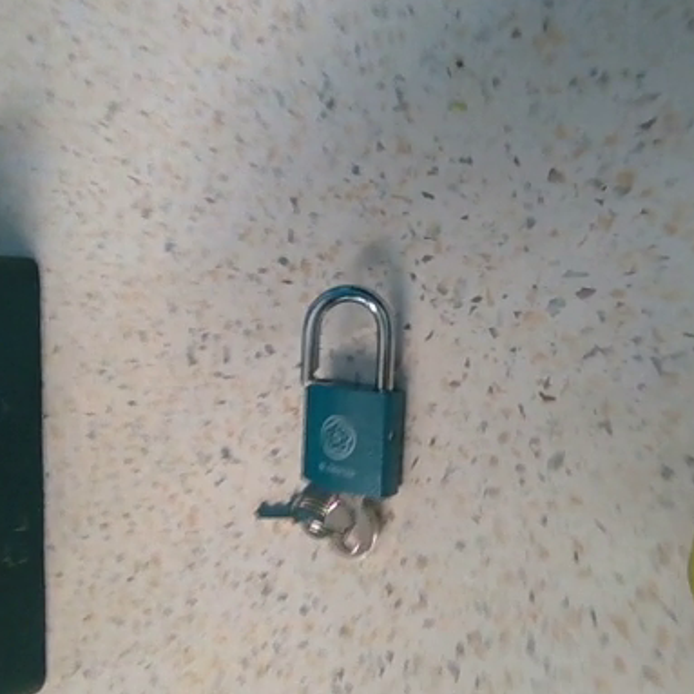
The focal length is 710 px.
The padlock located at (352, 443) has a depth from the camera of sixteen centimetres.
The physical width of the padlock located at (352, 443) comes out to two centimetres.
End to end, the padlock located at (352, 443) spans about five centimetres.
